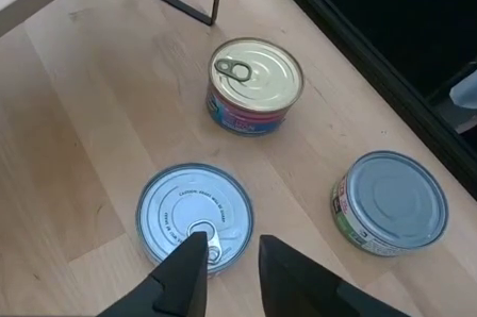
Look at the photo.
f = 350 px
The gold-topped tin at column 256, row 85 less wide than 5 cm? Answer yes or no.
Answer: No.
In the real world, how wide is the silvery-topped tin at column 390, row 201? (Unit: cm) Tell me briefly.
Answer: The silvery-topped tin at column 390, row 201 measures 7.8 cm across.
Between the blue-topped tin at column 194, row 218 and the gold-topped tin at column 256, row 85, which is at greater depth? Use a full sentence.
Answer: Seen from the camera, of the blue-topped tin at column 194, row 218 and the gold-topped tin at column 256, row 85 the further one is the gold-topped tin.
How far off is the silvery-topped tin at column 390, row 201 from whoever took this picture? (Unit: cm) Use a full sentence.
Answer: Relative to the camera, the silvery-topped tin at column 390, row 201 sits at a depth of 26.7 cm.
